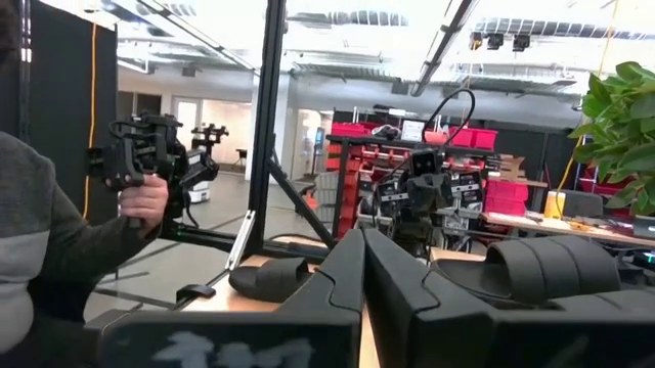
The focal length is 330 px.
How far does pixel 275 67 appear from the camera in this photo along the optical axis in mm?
739

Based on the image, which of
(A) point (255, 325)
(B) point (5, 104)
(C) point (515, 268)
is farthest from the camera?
(B) point (5, 104)

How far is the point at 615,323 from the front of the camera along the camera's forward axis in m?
0.034

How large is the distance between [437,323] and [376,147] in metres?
2.309

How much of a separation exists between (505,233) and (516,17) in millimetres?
2270

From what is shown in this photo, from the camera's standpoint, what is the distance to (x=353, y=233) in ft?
0.329

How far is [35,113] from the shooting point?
5.608ft

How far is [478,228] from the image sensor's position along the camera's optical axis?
2.116 meters

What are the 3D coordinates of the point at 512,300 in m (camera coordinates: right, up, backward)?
(0.146, -0.091, -0.261)

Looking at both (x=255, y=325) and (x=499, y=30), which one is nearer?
(x=255, y=325)

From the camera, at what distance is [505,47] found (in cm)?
367.3

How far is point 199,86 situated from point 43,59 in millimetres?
2891

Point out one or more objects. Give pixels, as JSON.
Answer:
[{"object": "person", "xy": [61, 235]}]

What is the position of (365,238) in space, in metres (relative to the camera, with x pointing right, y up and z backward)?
(0.010, -0.015, -0.095)

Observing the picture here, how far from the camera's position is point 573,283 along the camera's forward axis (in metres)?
0.252

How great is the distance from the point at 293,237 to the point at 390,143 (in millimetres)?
1492

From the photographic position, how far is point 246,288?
0.565 m

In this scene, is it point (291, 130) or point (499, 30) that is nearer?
point (499, 30)
